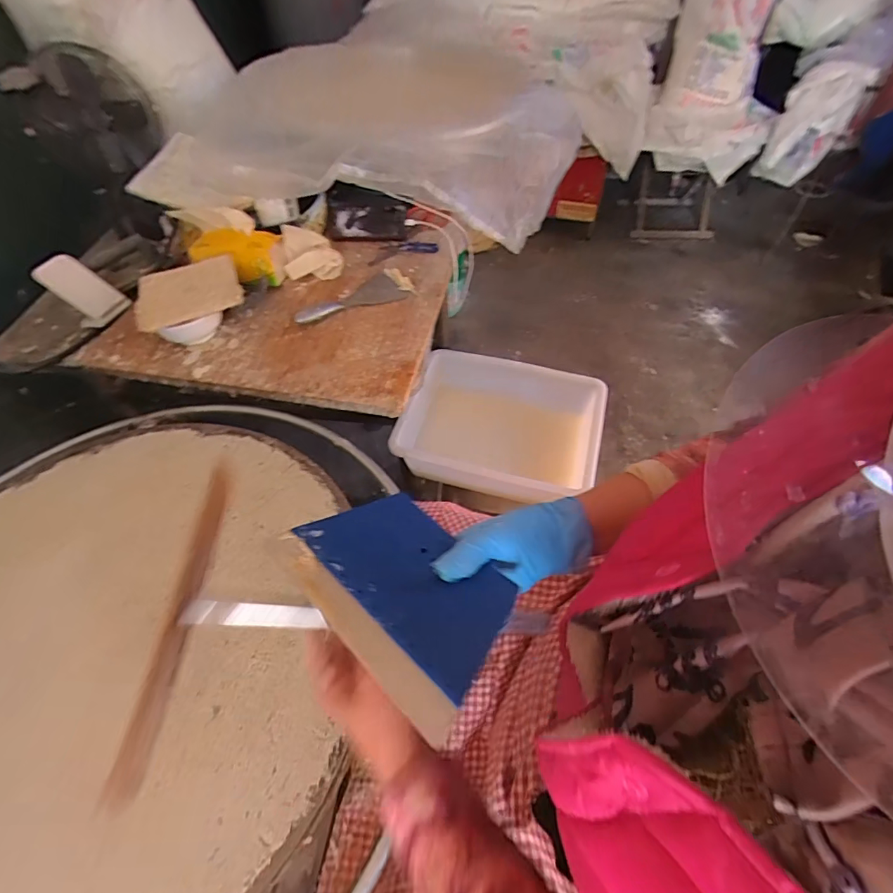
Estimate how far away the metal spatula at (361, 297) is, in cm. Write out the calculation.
Edges: (294, 317), (411, 286)
Real size: about 22.6 cm
Size in pixels = sqrt((411 - 294)^2 + (317 - 286)^2) = 121 px
Focal length: about 470 px
Distance = focal length * real size / size in pixels = 470 * 22.6 / 121 = 87.8 cm
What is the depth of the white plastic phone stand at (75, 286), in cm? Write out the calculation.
Edges: (48, 259), (115, 318)
Real size: about 16.3 cm
Size in pixels = sqrt((115 - 48)^2 + (318 - 259)^2) = 89 px
Distance = focal length * real size / size in pixels = 470 * 16.3 / 89 = 86.1 cm
